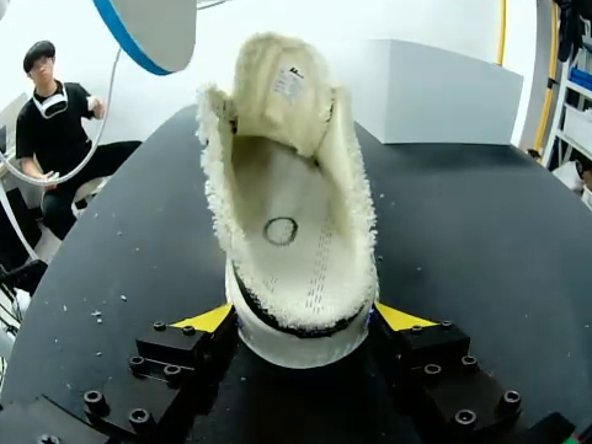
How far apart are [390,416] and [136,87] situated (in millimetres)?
1612

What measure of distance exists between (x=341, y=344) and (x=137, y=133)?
1632mm

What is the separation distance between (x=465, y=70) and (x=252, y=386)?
1.362 ft

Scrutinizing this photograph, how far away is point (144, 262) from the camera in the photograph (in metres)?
0.168

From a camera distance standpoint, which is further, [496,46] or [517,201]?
[496,46]

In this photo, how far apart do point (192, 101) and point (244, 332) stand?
1438mm

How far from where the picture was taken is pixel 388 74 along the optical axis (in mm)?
263

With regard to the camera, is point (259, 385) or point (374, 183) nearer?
point (259, 385)

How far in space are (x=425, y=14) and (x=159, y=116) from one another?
1.577 meters

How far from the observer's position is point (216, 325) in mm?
90

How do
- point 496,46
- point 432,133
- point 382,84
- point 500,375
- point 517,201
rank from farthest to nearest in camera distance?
point 496,46
point 432,133
point 382,84
point 517,201
point 500,375

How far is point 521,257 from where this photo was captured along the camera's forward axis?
150 millimetres

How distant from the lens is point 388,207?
0.691 ft

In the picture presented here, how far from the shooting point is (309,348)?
3.66 inches

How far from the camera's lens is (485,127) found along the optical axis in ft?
1.053

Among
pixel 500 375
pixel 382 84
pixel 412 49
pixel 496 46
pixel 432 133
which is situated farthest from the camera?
pixel 496 46

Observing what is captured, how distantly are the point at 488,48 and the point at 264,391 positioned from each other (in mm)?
1768

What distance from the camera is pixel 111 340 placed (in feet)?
0.383

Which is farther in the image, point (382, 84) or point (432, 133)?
point (432, 133)

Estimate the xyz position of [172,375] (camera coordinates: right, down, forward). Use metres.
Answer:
(-0.036, 0.044, 0.059)

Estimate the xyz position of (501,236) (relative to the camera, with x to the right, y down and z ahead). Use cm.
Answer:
(17.5, 1.4, 17.1)

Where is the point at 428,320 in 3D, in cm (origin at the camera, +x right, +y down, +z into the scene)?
(7.4, 5.6, 12.6)

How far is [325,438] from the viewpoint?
83 millimetres
